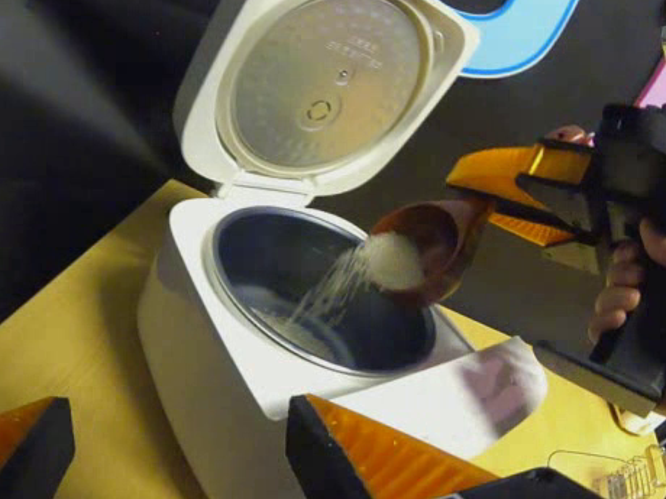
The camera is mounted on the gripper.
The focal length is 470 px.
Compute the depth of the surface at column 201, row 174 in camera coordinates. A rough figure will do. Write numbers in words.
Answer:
Three hundred sixty-six millimetres
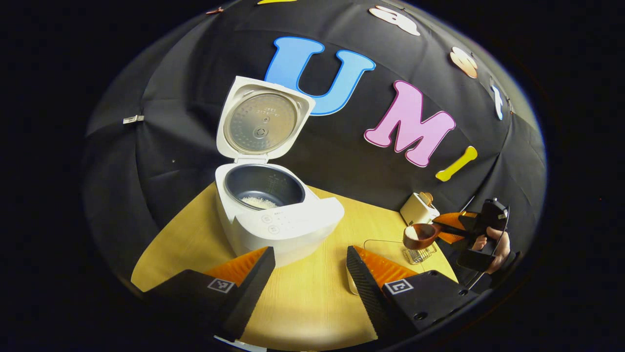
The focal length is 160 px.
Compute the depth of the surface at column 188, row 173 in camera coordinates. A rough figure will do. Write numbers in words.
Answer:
Five hundred seventy-six millimetres
